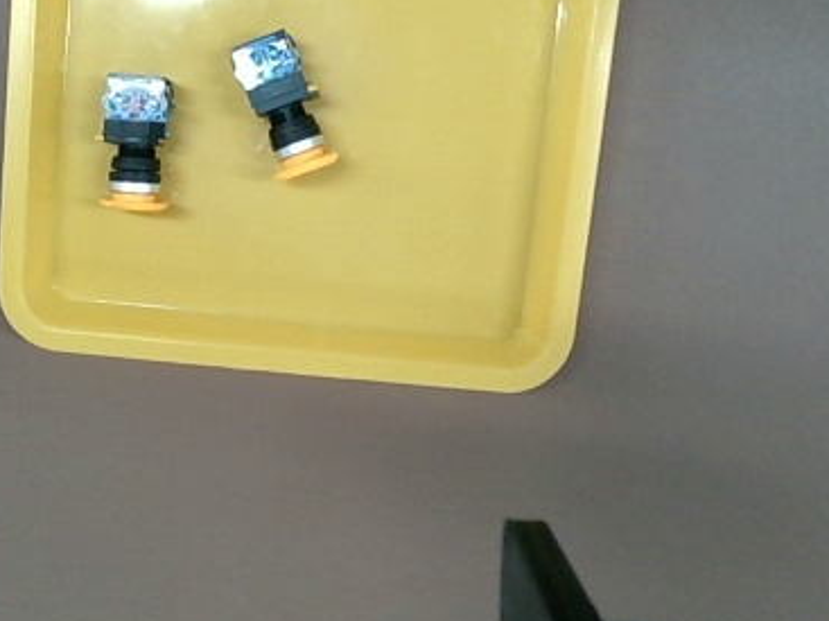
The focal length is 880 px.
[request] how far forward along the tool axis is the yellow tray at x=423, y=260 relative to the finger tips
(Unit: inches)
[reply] 14 in
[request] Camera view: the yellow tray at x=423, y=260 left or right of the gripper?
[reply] Right
